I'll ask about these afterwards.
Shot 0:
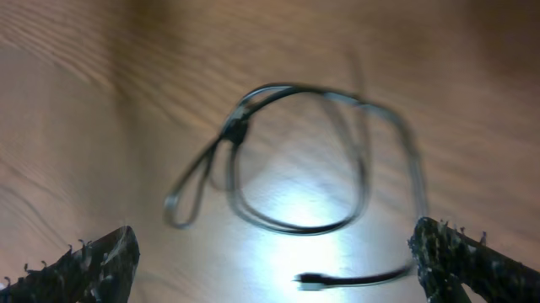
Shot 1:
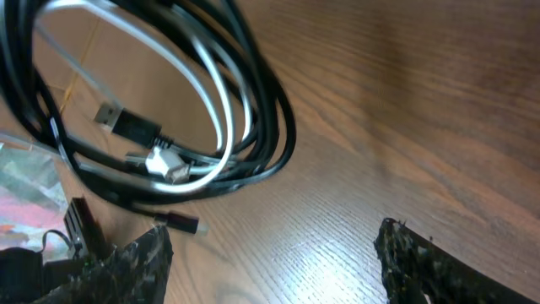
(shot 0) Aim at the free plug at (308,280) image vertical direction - down
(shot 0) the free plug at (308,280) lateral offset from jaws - 36 millimeters to the right
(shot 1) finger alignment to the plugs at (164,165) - 53 millimeters to the left, 6 millimeters up
